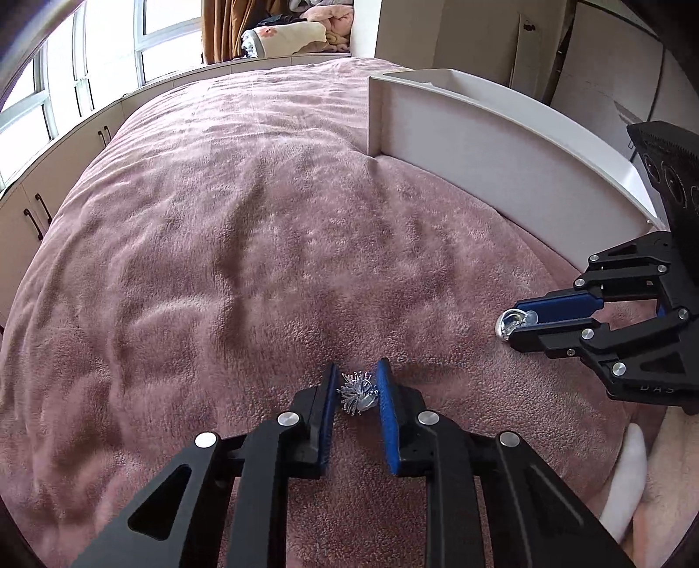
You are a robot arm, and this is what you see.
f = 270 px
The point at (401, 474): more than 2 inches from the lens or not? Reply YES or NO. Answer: YES
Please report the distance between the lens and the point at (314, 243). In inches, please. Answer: 6.8
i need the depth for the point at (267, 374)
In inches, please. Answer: 4.8
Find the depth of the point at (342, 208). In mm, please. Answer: 193
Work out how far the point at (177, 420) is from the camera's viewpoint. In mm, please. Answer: 101
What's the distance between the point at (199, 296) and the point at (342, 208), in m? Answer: 0.119
